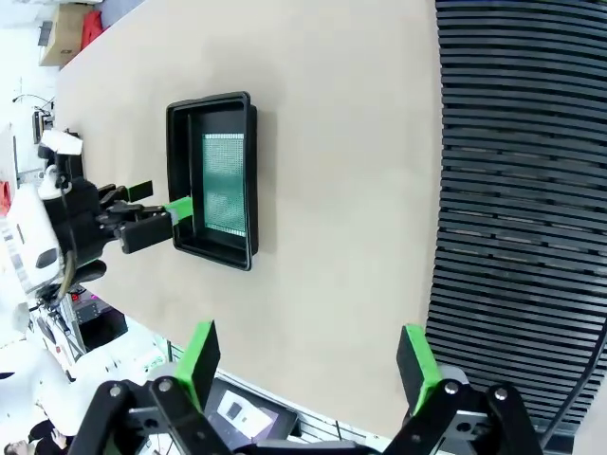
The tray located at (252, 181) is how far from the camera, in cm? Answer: 35 cm.
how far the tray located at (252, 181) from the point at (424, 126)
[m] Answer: 0.18 m.
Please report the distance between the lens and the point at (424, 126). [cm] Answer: 26 cm.
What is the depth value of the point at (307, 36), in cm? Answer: 29 cm.
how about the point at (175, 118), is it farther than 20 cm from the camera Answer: Yes.
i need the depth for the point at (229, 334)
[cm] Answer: 47 cm.
